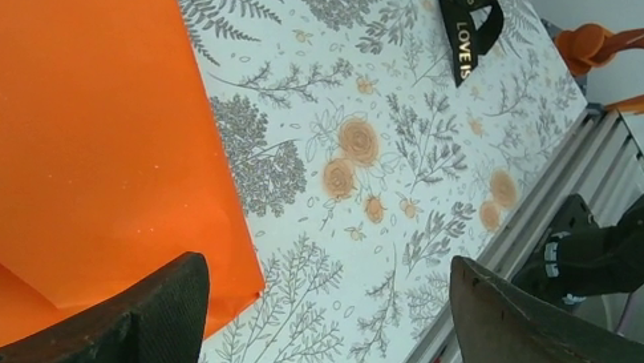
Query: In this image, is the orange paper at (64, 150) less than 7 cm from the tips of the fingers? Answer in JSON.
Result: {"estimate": false}
